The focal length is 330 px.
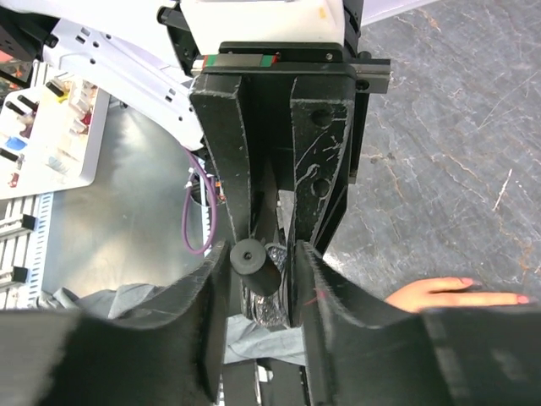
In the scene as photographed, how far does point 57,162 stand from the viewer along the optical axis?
0.651 m

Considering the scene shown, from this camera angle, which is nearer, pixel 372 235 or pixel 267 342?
pixel 267 342

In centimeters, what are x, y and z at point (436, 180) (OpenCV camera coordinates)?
(24.5, -3.4, 48.1)

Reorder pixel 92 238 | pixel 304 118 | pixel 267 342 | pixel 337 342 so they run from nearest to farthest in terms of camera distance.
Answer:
pixel 337 342, pixel 304 118, pixel 267 342, pixel 92 238

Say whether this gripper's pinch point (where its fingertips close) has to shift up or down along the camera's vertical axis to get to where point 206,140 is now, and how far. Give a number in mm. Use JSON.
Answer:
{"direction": "up", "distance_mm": 48}

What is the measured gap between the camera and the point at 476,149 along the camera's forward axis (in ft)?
1.575

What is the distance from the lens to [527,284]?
404 millimetres

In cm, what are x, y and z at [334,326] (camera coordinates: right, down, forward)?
(1.4, 2.6, 7.1)

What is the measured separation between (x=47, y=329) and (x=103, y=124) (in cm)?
78.4

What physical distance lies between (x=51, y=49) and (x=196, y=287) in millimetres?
367

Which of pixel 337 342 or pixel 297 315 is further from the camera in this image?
pixel 297 315

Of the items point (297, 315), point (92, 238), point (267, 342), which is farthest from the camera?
point (92, 238)

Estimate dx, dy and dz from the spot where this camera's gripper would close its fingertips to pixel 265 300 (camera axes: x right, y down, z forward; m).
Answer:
(0.000, 0.025, 0.008)

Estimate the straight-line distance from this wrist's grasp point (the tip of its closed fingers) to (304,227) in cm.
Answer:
2.1

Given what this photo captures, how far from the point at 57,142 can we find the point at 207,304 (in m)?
0.709

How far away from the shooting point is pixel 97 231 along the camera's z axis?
0.624 metres

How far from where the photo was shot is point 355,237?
1.591ft

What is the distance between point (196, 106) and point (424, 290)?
1.270 feet

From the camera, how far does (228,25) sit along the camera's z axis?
0.127 metres

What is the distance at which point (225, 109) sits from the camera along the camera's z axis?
0.129 meters

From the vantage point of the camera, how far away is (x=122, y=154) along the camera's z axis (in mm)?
678

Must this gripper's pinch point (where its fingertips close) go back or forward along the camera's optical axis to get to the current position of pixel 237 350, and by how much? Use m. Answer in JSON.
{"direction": "forward", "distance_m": 0.281}

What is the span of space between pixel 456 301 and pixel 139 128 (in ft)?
2.108

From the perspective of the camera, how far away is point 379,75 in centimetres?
12.4

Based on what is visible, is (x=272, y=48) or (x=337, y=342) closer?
(x=337, y=342)

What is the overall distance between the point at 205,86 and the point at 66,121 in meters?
0.675

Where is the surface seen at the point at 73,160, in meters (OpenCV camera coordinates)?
(-0.397, -0.088, 0.665)
